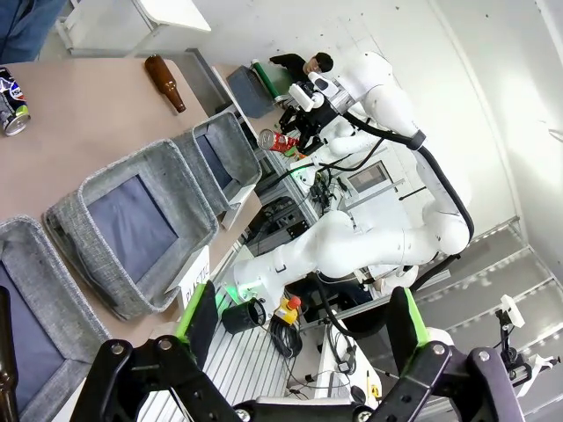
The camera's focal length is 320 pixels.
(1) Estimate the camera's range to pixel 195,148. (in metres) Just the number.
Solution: 0.679
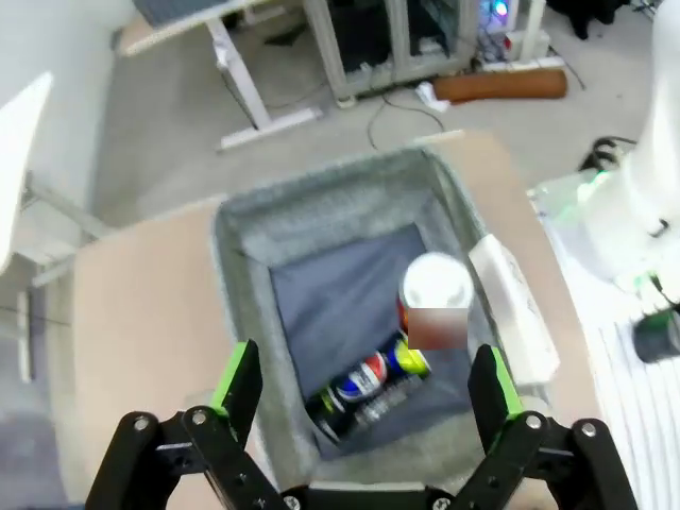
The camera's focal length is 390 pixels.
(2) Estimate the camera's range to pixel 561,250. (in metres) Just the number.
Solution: 0.505
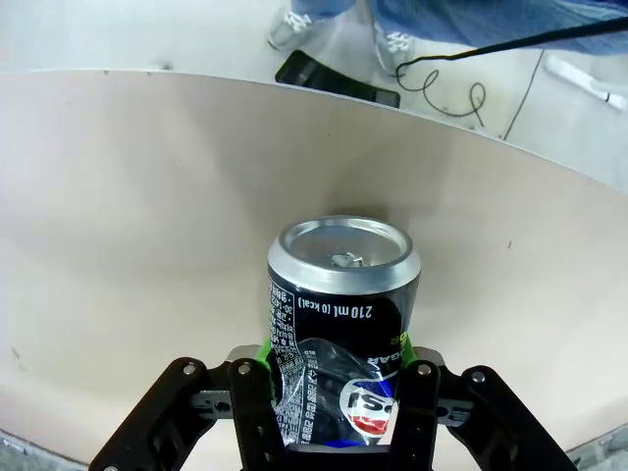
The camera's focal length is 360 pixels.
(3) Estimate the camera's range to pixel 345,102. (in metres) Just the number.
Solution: 0.126
